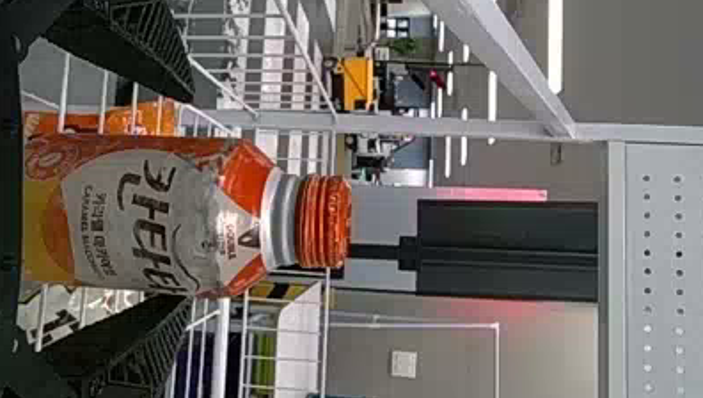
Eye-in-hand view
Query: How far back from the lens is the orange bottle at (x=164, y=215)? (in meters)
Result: 0.13 meters.
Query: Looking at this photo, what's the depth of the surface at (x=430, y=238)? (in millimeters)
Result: 1325 millimeters.
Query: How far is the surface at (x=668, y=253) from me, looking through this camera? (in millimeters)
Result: 329 millimeters.
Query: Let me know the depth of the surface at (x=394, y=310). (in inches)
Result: 77 inches.
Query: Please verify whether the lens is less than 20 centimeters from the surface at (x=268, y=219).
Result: Yes.
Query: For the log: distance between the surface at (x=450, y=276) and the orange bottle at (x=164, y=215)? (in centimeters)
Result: 127 centimeters.
